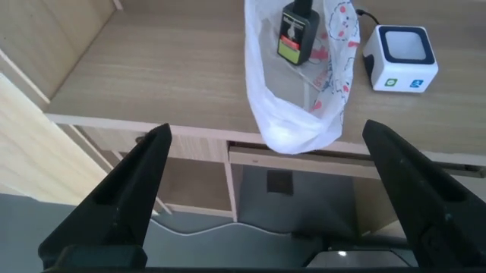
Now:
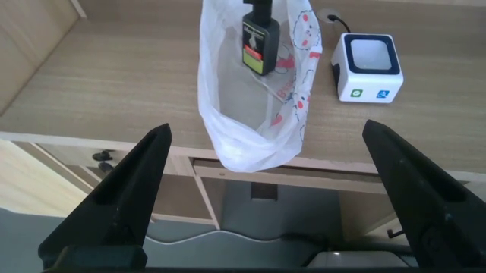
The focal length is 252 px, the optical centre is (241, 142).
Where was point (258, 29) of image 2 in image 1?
[299, 20]
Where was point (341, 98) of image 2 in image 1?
[375, 88]
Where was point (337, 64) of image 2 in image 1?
[370, 55]
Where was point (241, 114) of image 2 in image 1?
hidden
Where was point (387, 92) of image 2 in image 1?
[421, 81]
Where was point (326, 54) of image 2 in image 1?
[360, 46]
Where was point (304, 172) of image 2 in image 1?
[336, 159]
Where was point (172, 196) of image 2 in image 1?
[191, 187]
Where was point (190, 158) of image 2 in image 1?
[227, 143]
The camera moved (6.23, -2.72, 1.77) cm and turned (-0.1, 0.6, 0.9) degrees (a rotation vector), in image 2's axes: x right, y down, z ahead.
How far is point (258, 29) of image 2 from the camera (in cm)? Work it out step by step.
In image 1: (299, 20)
Lens distortion: small
Corrected for the turn = (299, 20) rotated by (0.1, -0.6, -0.9) degrees = (294, 19)
Shift in x = 294 − 258 = 36 px
Pixels from centre = 294 − 241 = 53 px
Depth = (focal length × move right − pixels from centre × move ahead) ÷ shift = (252 × 6.23 − 53 × 1.77) ÷ 36 = (1569.96 − 93.81) ÷ 36 = 1476.15 ÷ 36 = 41.0 cm
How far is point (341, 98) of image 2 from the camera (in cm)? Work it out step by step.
In image 1: (375, 88)
Lens distortion: small
Corrected for the turn = (375, 88) rotated by (0.1, -0.6, -0.9) degrees = (371, 86)
Shift in x = 371 − 341 = 30 px
Pixels from centre = 371 − 241 = 130 px
Depth = (focal length × move right − pixels from centre × move ahead) ÷ shift = (252 × 6.23 − 130 × 1.77) ÷ 30 = (1569.96 − 230.1) ÷ 30 = 1339.86 ÷ 30 = 44.7 cm
